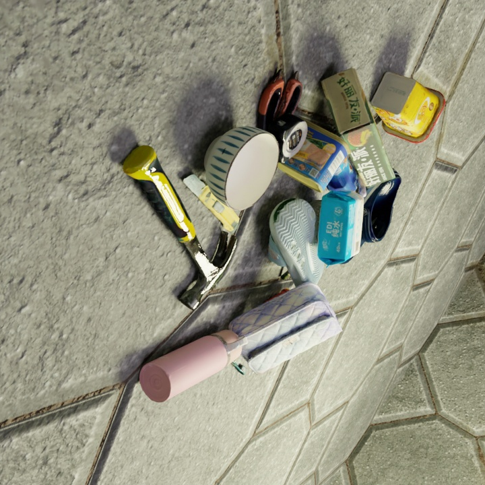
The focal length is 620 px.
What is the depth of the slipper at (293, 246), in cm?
113.4
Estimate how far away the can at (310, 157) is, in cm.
99.6
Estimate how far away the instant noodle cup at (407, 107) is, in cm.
124.4
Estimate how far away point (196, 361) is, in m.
0.991
